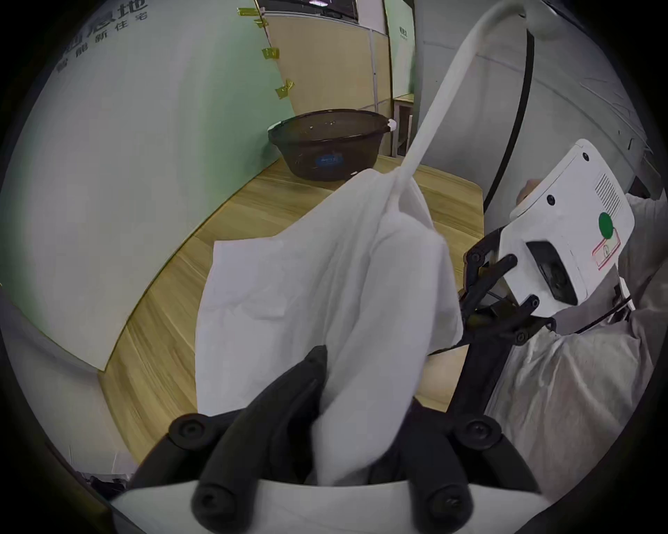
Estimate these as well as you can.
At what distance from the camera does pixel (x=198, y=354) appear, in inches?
Somewhere near 11.5 inches.
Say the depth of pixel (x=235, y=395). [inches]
Estimated at 10.1 inches.
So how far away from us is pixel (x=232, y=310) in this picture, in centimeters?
Pixel (x=232, y=310) sits about 35.1 centimeters away.
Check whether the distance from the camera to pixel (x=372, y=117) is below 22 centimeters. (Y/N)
N
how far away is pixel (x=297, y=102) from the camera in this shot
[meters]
Depth: 0.646 meters.
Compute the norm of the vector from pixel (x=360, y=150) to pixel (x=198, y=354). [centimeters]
About 59.2 centimeters apart.
